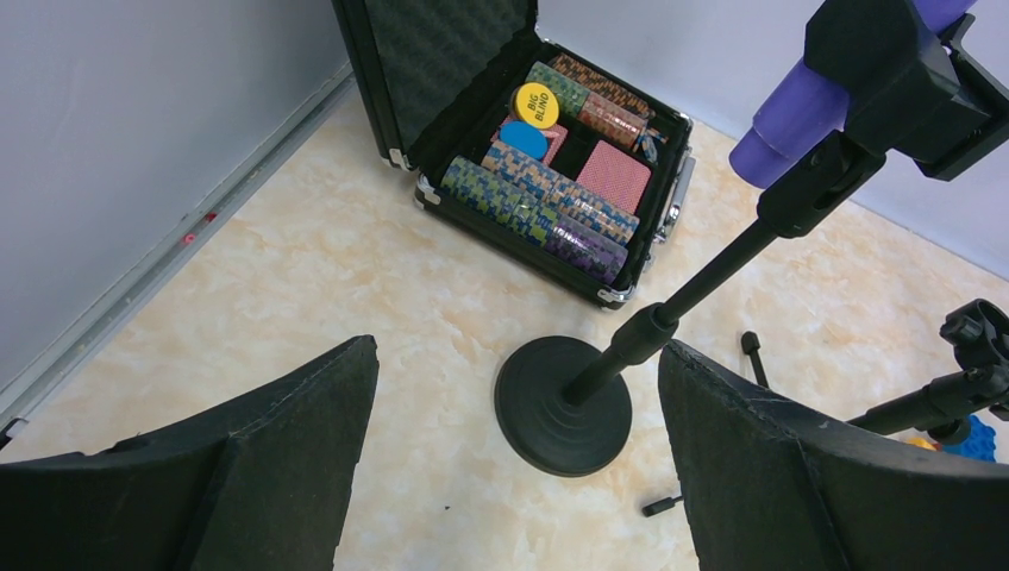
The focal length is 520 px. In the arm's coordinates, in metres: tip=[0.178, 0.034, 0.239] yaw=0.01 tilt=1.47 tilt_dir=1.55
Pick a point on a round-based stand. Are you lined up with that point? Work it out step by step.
Round-based stand: at (569, 439)
Where the gripper would land if it went straight down: (406, 505)
Gap right in the image ≈ 0.111 m
Gap up in the image ≈ 0.050 m
Image right, in the arm's axes = (cos(yaw), sin(yaw)) = (cos(0.01), sin(0.01)) = (1.000, 0.010)
Image up, in the arm's axes = (-sin(yaw), cos(yaw)) = (-0.010, 1.000)
Move = gap right × image right + gap up × image up = 0.111 × (1.000, 0.010) + 0.050 × (-0.010, 1.000) = (0.111, 0.051) m
New position = tip + move = (0.178, 0.034) + (0.111, 0.051) = (0.289, 0.085) m
Distance to move = √(0.111² + 0.051²) = 0.122 m
Lined up (within 0.02 m)? 0.122 ≥ 0.02, so no
